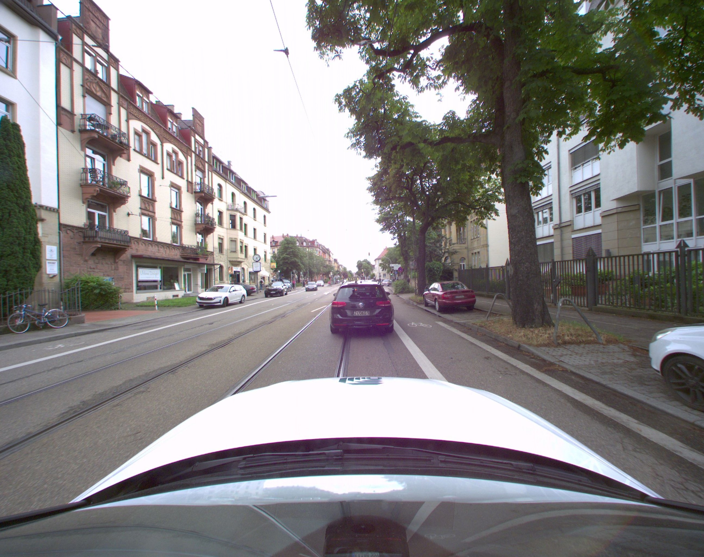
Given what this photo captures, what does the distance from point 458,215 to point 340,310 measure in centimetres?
1407

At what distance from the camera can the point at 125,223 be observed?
19830 mm

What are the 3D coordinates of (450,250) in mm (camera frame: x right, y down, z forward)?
(12640, -3578, 35754)

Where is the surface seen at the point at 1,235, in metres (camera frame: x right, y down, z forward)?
(-11.97, -1.37, 8.88)

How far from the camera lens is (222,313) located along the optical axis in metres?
13.5

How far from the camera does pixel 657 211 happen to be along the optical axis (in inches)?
520

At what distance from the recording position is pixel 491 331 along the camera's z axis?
7.12 meters

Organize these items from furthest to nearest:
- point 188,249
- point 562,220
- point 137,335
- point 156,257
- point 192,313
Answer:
point 188,249 > point 156,257 > point 562,220 > point 192,313 > point 137,335

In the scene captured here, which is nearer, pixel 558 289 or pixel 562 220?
pixel 558 289

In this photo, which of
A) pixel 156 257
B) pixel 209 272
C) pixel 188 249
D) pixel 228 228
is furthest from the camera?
pixel 228 228

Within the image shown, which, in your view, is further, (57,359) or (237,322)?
(237,322)

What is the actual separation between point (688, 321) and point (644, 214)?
53.5 feet

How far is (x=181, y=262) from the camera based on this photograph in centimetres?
2593

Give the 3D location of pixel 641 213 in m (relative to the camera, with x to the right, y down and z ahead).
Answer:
(15.07, -3.31, 13.94)

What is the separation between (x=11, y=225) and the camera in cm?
906

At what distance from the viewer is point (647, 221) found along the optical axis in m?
14.4

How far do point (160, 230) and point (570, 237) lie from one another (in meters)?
32.5

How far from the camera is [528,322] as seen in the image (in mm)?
6678

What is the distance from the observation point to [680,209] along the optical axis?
12924 mm

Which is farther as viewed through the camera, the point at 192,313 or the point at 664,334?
the point at 192,313

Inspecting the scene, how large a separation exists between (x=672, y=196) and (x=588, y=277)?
7892 millimetres

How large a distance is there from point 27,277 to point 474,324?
1550cm

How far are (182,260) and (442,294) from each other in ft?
79.5
